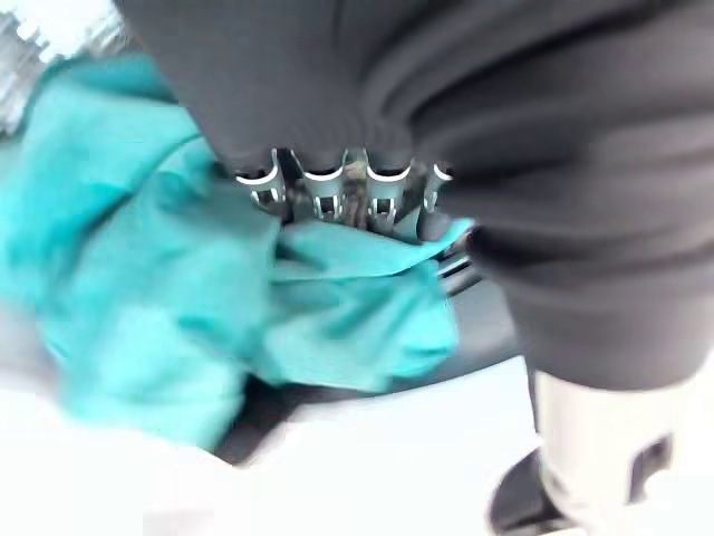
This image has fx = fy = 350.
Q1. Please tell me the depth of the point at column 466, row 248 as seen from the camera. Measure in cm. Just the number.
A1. 7.8

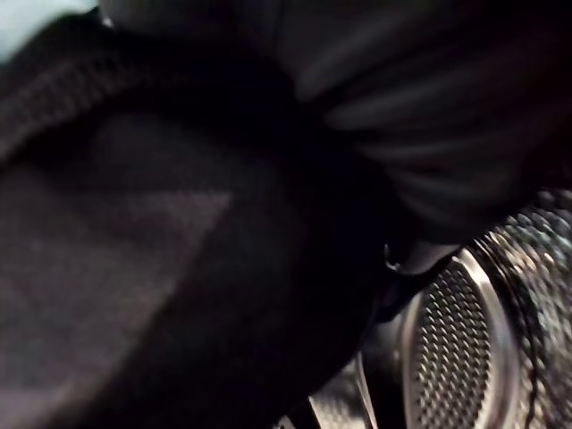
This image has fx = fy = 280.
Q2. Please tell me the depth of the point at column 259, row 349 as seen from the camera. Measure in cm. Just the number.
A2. 8.0

